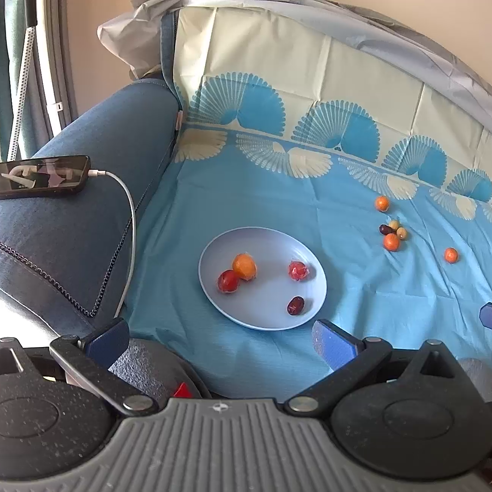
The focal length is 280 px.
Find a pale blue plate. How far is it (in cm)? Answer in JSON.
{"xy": [269, 318], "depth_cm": 38.6}
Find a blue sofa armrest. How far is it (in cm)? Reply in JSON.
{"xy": [79, 211], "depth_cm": 30.7}
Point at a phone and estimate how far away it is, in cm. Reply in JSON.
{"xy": [36, 182], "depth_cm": 28.8}
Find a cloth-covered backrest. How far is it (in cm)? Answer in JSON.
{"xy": [306, 75], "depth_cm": 61.2}
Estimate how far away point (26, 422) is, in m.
0.044
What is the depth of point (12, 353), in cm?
7.5
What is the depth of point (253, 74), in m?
0.622
